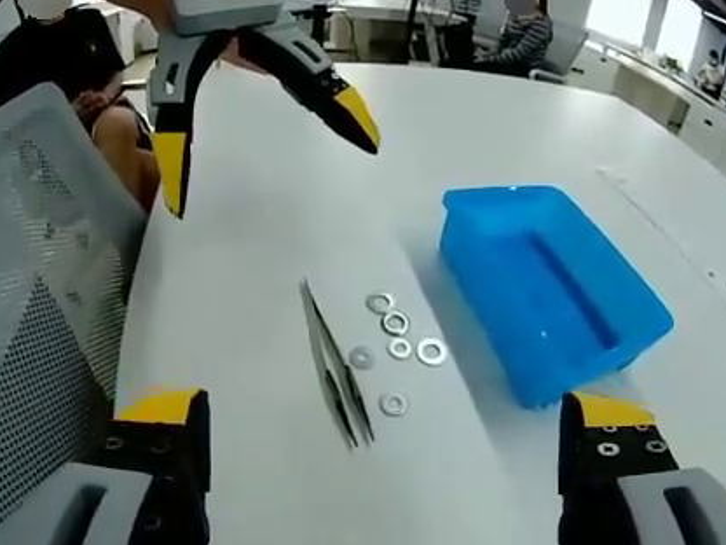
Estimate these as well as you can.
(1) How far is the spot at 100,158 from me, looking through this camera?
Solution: 24.3 cm.
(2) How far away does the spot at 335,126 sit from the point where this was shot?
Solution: It's roughly 23.7 cm from the lens.
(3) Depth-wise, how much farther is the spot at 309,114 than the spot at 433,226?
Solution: Looks like 14.9 cm.
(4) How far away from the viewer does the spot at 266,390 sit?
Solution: I'd estimate 20.1 cm.
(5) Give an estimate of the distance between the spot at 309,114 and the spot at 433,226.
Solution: Around 26.6 cm.
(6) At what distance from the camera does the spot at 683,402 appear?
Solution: Estimated at 19.4 cm.
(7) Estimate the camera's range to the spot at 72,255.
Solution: About 21.6 cm.
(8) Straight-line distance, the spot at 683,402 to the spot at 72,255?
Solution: That's roughly 48.1 cm.
